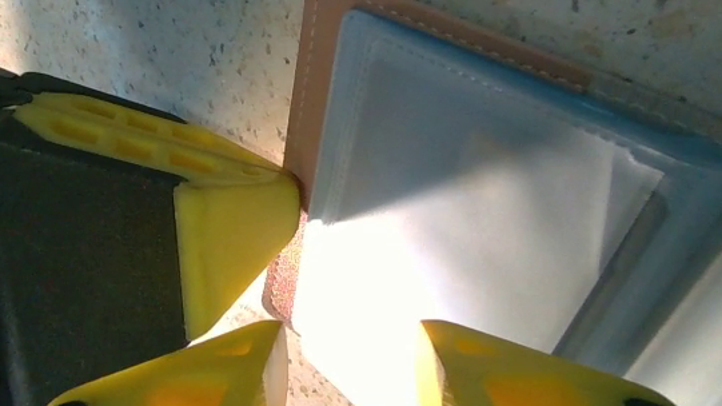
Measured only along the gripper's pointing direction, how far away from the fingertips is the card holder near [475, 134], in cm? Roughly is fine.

The card holder near [475, 134] lies ahead of the gripper tips, along the gripper axis, by 1 cm.

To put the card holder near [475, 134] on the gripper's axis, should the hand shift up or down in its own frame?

In the tool frame, the vertical direction toward the card holder near [475, 134] is up.

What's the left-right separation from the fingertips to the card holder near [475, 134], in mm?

Relative to the jaws, the side-to-side position of the card holder near [475, 134] is 20 mm to the right.

